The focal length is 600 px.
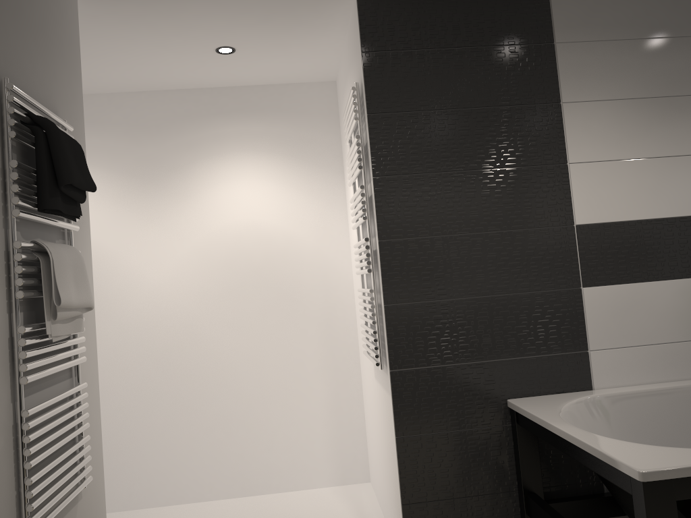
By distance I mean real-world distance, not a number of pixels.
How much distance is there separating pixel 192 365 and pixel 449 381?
1.75 metres

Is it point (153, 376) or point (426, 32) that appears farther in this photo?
point (153, 376)

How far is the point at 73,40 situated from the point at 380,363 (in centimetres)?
183

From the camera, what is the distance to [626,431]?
2.51 m

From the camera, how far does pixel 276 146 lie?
3.79m

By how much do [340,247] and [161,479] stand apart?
176cm

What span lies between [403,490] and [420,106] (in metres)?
1.65

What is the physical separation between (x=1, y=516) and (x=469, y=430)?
1756 mm

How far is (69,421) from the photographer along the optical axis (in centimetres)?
202

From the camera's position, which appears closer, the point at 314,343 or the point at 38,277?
the point at 38,277

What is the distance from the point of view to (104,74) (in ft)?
11.2

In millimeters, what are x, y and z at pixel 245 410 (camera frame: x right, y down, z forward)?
(-607, 1044, 3649)

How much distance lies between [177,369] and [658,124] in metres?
2.93

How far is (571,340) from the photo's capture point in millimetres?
2637

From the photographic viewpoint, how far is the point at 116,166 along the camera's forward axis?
369cm

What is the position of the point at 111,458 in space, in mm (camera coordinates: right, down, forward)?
(-1395, 1304, 3559)

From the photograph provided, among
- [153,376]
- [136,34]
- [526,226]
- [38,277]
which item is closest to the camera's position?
[38,277]

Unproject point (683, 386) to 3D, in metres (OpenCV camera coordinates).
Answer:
(1.46, 0.63, 2.57)

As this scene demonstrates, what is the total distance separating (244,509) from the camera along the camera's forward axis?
3.41 meters

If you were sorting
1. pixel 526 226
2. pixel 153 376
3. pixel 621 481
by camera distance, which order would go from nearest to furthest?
pixel 621 481, pixel 526 226, pixel 153 376

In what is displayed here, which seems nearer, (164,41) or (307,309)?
(164,41)

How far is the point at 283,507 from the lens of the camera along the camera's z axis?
3390 millimetres

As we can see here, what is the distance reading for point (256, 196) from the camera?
375cm
